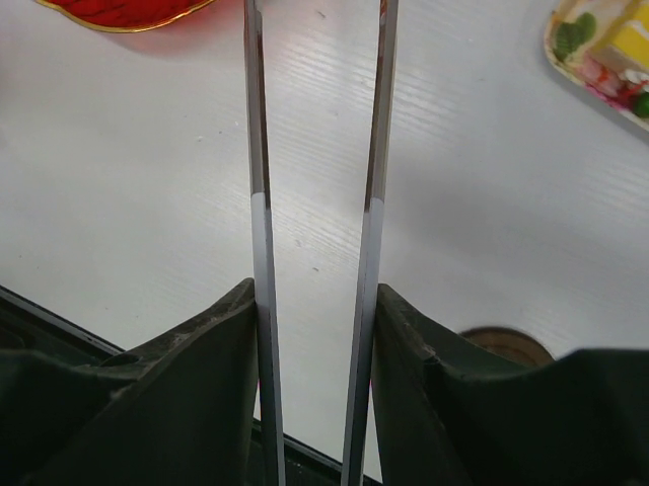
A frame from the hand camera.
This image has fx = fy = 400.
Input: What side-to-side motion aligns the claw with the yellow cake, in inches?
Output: Right by 6.1 in
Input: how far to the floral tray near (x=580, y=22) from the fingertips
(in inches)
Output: About 8.5 in
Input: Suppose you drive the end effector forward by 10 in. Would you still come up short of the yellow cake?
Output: Nope
